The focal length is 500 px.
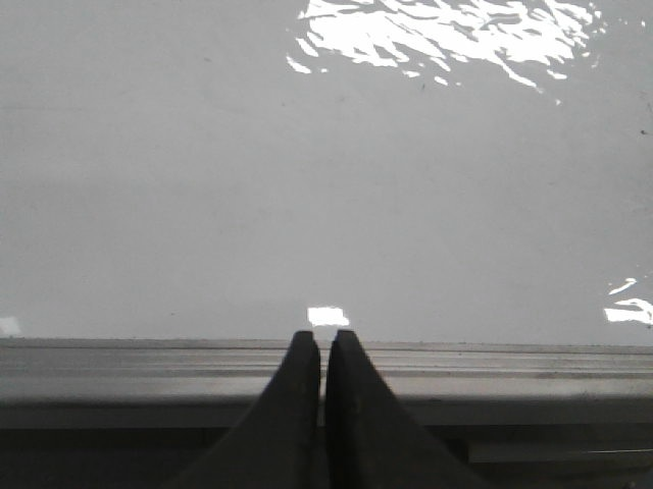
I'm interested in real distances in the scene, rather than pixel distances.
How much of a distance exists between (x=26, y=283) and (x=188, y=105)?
7.5 centimetres

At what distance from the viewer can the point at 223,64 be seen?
0.171 metres

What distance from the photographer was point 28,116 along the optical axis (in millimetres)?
159

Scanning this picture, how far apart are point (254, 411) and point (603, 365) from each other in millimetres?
151

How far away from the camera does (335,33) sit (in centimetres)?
17.9

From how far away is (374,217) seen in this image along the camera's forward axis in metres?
0.175

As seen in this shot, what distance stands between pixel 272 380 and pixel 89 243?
0.098 metres

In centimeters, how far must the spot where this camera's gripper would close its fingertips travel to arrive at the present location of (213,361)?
5.4

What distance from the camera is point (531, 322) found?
7.10 inches

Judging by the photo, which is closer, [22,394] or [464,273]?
[22,394]

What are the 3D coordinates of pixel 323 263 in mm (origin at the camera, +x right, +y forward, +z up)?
(-1, 170, -13)

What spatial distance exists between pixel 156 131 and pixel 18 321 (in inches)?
2.80

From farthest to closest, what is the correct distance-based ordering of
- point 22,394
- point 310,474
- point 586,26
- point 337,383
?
point 586,26, point 22,394, point 337,383, point 310,474

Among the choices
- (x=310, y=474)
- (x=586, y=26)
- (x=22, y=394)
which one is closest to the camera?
(x=310, y=474)

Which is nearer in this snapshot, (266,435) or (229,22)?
(266,435)

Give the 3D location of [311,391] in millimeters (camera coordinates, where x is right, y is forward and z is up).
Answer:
(-3, 86, -29)

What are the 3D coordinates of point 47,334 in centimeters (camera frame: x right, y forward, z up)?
(-8.5, 15.4, -3.3)

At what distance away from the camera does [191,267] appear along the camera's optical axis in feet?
0.534

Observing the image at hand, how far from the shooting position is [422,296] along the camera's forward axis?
6.88 inches

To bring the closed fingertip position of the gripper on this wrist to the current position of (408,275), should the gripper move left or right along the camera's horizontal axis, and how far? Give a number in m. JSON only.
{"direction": "right", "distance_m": 0.029}

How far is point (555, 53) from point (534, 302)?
94 millimetres

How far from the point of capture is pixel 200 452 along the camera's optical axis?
0.162 meters

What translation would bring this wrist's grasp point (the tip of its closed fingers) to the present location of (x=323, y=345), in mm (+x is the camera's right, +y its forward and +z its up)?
(0, -14, 8)

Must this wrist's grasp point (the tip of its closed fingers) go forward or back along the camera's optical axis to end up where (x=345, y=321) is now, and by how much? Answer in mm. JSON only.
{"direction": "forward", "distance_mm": 53}

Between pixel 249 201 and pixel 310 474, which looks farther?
pixel 249 201

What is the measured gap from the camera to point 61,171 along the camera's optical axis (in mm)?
159

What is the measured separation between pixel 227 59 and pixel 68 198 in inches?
2.68
